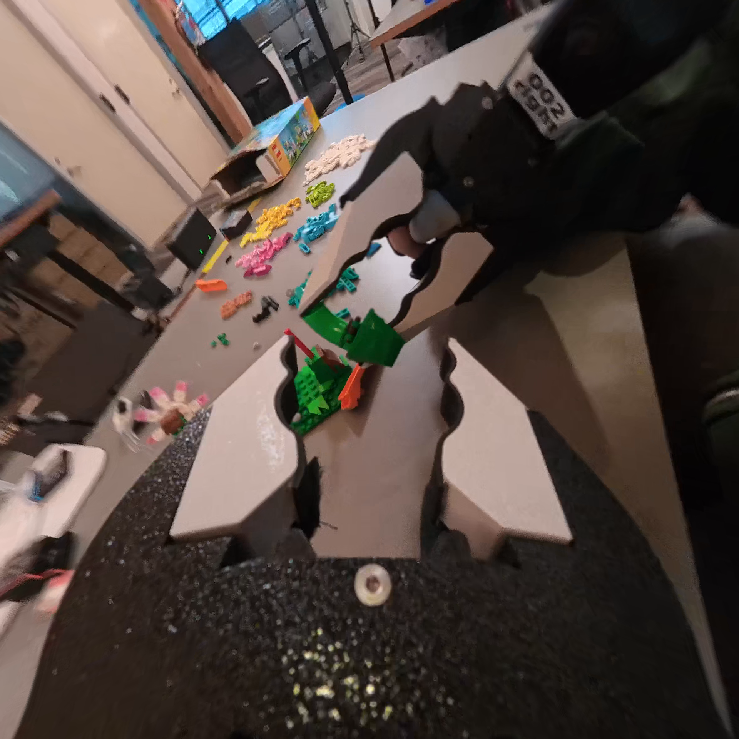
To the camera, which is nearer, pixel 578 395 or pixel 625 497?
pixel 625 497

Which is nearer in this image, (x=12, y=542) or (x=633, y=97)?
(x=633, y=97)

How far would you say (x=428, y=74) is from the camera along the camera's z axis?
0.647m

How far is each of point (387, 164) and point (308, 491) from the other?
0.211 meters

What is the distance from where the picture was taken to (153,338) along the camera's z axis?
50.2cm

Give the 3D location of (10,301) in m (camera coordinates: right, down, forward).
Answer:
(-1.458, -0.276, 1.260)

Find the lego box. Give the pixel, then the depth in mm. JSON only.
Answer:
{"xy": [280, 140], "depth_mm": 659}

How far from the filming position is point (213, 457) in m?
0.076

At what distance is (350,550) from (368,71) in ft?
17.493

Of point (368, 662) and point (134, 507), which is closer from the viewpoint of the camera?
point (368, 662)

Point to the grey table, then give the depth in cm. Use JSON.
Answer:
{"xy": [192, 360], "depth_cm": 40.5}

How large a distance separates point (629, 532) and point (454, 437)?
0.038 metres

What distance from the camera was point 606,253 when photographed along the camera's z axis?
0.747 ft

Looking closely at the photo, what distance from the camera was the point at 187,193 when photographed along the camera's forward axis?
3.985m

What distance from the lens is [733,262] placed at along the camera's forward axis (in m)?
0.265

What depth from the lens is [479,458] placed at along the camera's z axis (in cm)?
7.6

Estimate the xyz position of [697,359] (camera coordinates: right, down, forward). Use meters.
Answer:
(0.255, -0.008, 0.242)

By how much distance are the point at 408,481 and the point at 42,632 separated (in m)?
0.338

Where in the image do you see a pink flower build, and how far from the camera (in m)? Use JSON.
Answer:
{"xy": [172, 408], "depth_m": 0.259}

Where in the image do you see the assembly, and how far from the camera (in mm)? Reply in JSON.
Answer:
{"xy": [376, 341], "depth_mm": 161}

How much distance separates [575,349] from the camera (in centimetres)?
19.8

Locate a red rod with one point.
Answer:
[300, 345]
